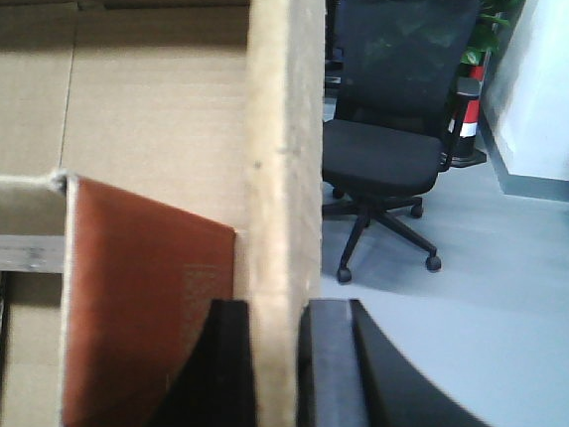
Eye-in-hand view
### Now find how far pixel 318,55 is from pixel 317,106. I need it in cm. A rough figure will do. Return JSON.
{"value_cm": 2}

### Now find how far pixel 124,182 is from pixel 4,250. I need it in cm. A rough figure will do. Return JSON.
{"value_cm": 7}

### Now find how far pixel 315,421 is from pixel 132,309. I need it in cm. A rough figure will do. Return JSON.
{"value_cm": 7}

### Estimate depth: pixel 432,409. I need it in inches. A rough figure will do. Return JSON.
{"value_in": 3}

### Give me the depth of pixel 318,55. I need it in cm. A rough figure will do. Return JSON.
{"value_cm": 16}

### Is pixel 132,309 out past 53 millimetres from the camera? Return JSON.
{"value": true}

